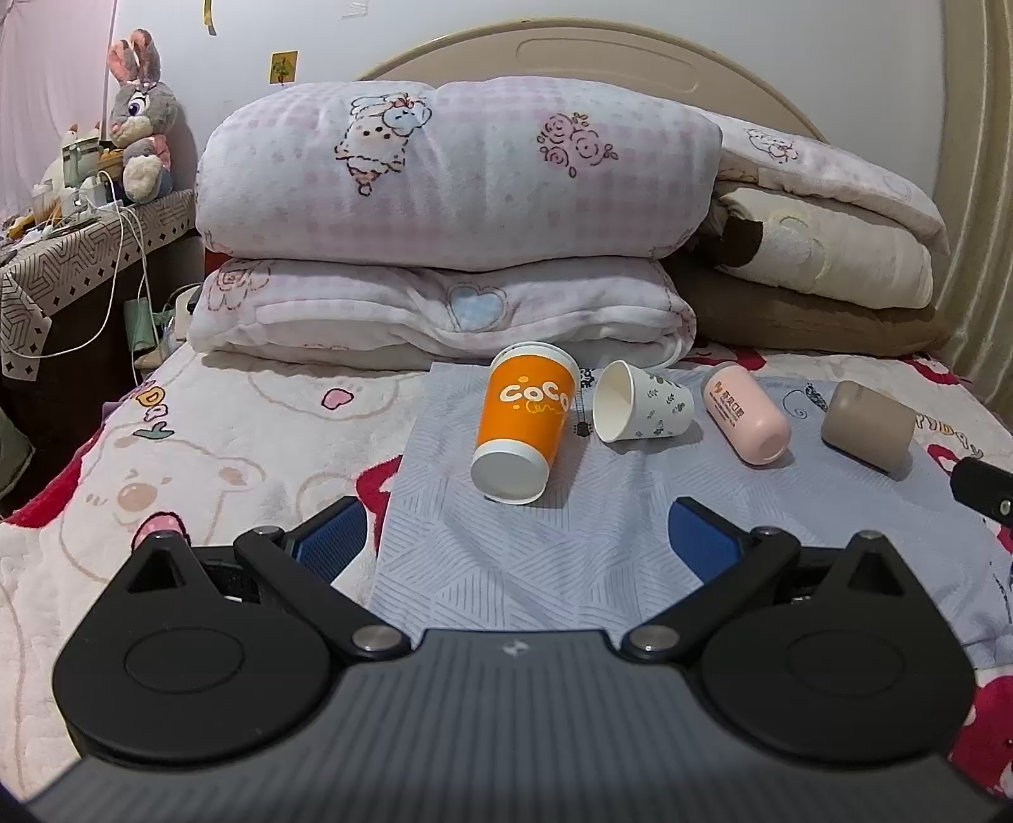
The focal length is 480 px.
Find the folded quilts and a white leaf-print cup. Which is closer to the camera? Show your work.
Folded quilts: pixel (456, 171), depth ≈ 44.7 cm
White leaf-print cup: pixel (643, 402), depth ≈ 40.2 cm
Depths: 40.2 < 44.7
Closer: white leaf-print cup
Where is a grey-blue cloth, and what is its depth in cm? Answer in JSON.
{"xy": [570, 558], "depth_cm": 32.4}
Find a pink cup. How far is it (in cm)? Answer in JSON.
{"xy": [748, 415], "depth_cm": 40.6}
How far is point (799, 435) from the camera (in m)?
0.461
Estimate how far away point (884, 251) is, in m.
0.588
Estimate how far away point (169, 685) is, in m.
0.040
